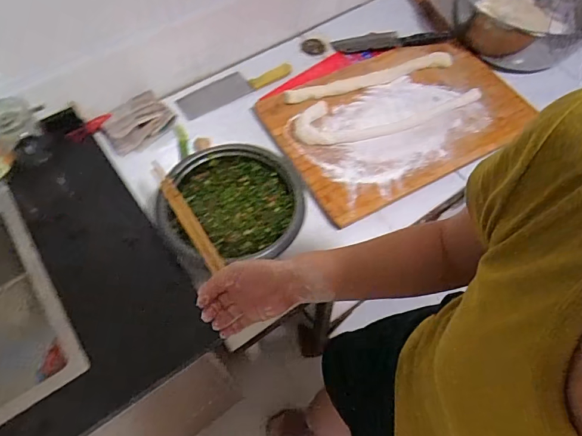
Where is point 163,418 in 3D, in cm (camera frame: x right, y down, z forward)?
(-28.3, 44.4, 94.1)

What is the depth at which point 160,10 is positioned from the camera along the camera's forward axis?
89.5cm

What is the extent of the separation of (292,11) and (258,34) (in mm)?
99

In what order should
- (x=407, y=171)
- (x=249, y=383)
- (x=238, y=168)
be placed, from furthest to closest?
(x=249, y=383)
(x=407, y=171)
(x=238, y=168)

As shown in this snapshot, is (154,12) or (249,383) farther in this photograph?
(249,383)

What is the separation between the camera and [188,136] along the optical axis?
0.956 m

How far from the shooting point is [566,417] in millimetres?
249

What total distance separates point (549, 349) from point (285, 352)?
48.88 inches

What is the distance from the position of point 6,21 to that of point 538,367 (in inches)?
38.32

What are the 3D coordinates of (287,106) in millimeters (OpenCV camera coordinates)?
(-9, -253, 963)

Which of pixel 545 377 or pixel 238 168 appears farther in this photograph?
pixel 238 168

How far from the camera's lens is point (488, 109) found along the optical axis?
0.966 metres

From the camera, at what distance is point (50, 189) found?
88.8 cm

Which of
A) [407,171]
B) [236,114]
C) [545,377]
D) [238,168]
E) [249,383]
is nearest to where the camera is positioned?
[545,377]

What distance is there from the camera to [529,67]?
102.0cm

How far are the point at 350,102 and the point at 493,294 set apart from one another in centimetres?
74.4

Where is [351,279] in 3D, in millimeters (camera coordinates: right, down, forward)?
(70, 72, 495)

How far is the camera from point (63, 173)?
0.908 metres

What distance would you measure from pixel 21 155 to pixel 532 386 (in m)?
0.939

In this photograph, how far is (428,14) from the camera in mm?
1145

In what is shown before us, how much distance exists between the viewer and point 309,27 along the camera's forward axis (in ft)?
3.711

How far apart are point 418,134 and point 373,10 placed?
1.757ft
